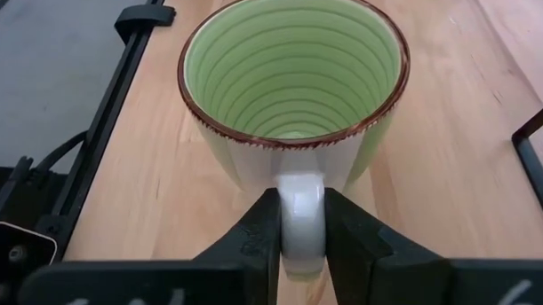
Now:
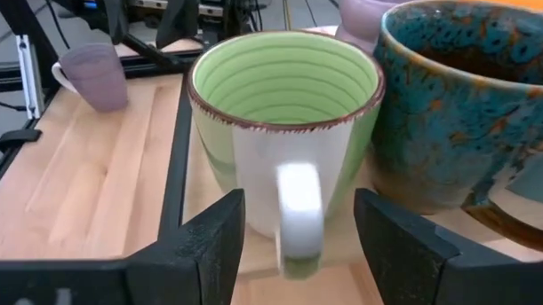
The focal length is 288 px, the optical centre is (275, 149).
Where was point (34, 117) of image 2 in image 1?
out of view
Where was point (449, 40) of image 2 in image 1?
out of view
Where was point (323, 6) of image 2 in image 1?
out of view
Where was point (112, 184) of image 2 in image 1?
hidden
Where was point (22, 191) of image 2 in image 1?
[168, 103]
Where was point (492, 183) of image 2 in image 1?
out of view
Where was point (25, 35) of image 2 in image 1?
out of view
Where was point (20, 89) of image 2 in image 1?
out of view
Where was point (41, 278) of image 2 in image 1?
on the gripper
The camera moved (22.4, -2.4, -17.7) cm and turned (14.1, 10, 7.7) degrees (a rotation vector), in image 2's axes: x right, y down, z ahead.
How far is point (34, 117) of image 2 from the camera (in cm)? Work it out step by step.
Match in image 1: out of view, so can't triangulate
Estimated depth ≈ 51.6 cm
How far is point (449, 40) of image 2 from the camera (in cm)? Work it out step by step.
Match in image 1: out of view, so can't triangulate
Estimated depth ≈ 17.8 cm
